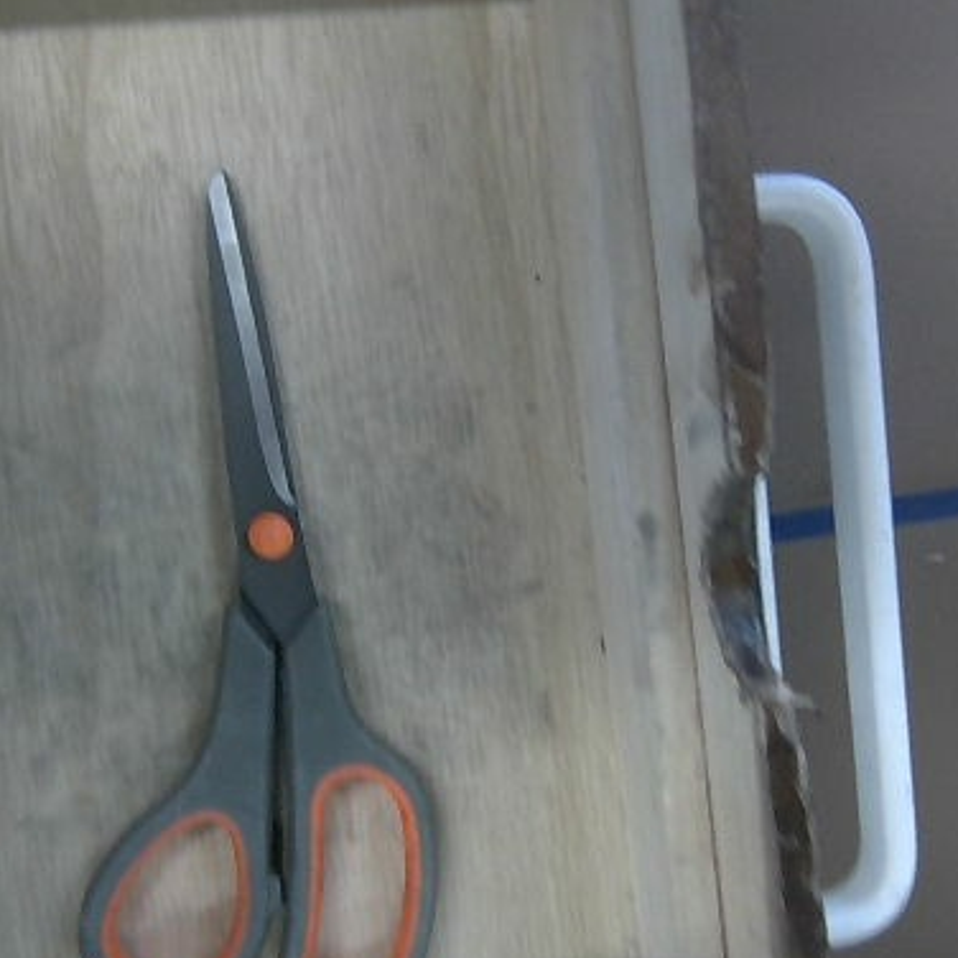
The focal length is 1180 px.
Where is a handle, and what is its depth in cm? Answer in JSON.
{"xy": [862, 905], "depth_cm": 25.9}
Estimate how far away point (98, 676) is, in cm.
26.4
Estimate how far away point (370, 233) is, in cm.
26.8
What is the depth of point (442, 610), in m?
0.276
